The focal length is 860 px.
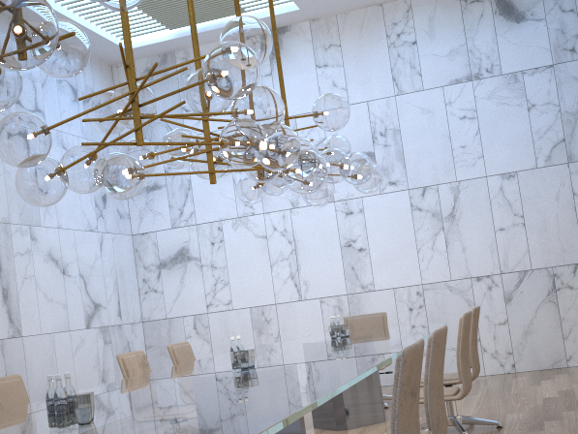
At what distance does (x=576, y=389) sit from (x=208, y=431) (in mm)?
6661

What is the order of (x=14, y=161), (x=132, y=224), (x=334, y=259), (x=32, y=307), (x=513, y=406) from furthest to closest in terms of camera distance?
(x=132, y=224) → (x=334, y=259) → (x=32, y=307) → (x=513, y=406) → (x=14, y=161)

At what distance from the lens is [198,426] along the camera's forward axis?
288 cm

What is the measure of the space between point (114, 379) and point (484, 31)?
655 centimetres

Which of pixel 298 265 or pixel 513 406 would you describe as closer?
pixel 513 406

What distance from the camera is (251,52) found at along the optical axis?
165 inches

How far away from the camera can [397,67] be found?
449 inches

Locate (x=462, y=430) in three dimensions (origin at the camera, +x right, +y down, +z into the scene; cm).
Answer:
(136, 167, 668)

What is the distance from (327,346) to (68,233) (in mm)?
4804

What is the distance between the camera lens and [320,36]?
11.7m

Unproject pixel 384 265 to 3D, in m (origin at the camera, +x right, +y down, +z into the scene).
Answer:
(1.26, 0.64, 11.27)

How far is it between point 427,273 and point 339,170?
4790 mm

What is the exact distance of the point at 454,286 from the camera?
1100 cm

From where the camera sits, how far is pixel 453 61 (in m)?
11.2

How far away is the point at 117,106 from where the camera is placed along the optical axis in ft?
16.8

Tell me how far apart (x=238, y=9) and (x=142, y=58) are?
5.99 meters

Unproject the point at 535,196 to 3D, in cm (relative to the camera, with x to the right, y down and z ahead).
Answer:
(309, -26, 1081)

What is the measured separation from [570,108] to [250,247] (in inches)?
178

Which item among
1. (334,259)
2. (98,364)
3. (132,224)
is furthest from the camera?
(132,224)

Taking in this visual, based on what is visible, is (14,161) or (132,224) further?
(132,224)

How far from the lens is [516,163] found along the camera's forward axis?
1090 cm

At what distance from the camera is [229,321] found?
11807 millimetres

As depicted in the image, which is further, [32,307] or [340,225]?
[340,225]
